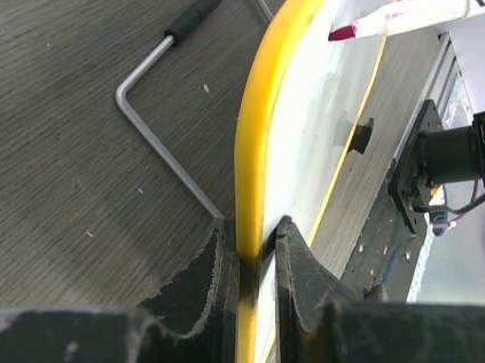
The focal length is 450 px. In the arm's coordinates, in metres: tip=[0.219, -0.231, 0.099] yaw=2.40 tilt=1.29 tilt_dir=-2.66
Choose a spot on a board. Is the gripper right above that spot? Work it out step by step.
Board: at (284, 126)
Spot straight below the gripper: (107, 247)
Gap right in the picture ≈ -0.031 m (as if seen from straight overhead; perspective puts the point's pixel right of the landing spot)
Gap up in the picture ≈ 0.019 m
Picture right, in the arm's axes = (cos(yaw), sin(yaw)) = (cos(2.40), sin(2.40)) = (-0.737, 0.675)
Picture up, in the arm's axes = (-sin(yaw), cos(yaw)) = (-0.675, -0.737)
Move = gap right · picture right + gap up · picture up = -0.031 · (-0.737, 0.675) + 0.019 · (-0.675, -0.737) = (0.010, -0.035) m
Goal = tip + move = (0.219, -0.231) + (0.010, -0.035) = (0.229, -0.266) m
Length of the move = √(0.010² + (-0.035)²) = 0.036 m
Lined up (within 0.02 m)? 0.036 ≥ 0.02, so no
